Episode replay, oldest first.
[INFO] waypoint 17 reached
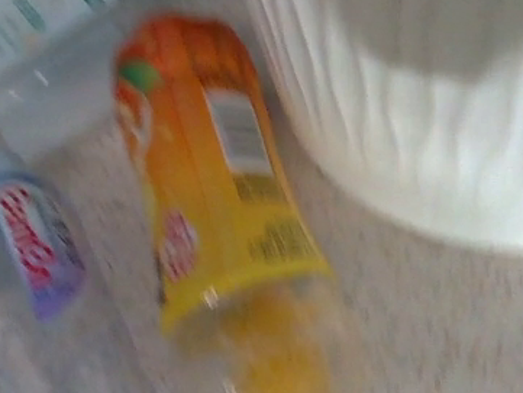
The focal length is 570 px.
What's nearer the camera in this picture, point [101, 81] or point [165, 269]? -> Point [165, 269].
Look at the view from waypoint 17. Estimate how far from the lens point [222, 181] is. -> 19.4 cm.
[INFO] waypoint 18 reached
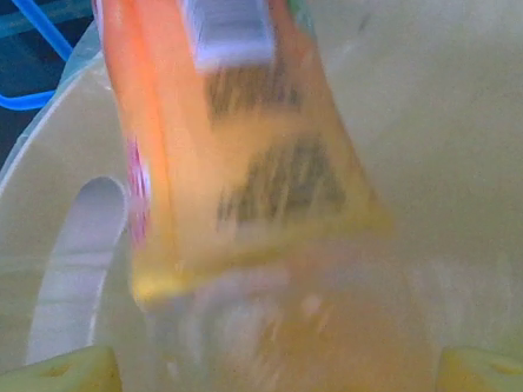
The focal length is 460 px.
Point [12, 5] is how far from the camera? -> 35.8 cm.
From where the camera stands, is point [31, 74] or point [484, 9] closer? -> Point [484, 9].
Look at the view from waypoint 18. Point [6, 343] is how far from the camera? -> 12.9 cm.
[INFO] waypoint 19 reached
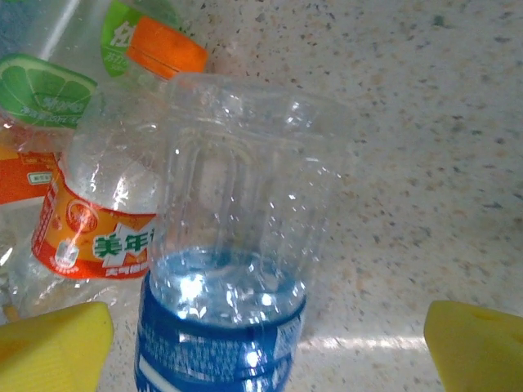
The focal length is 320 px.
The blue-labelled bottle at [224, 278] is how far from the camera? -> 10.6 cm.
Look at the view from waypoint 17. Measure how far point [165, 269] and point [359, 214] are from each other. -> 9.4 cm.
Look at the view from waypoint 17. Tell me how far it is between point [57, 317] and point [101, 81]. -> 12.1 cm.
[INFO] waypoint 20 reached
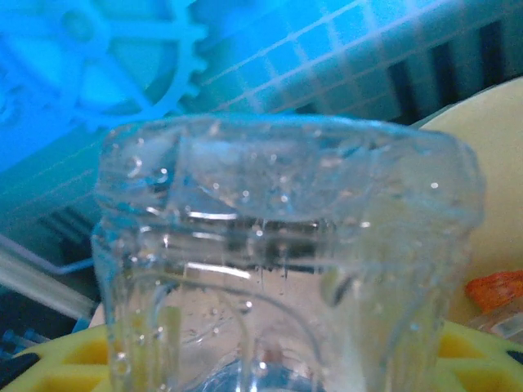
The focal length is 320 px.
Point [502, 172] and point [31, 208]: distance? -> 72.6 cm.
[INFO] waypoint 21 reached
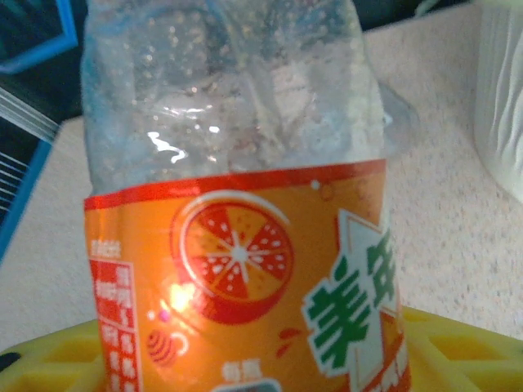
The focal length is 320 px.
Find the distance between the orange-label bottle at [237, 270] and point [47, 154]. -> 86.5 cm.
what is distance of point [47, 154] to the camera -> 74.4 cm.
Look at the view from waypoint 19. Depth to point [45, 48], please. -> 12.4 cm.
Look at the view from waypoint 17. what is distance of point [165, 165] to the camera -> 20.2 cm.
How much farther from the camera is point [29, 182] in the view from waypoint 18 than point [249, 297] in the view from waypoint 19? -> 4.3 cm.
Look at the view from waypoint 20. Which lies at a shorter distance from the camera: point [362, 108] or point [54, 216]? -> Point [362, 108].
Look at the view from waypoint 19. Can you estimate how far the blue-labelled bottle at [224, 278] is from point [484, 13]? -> 12.4 cm.
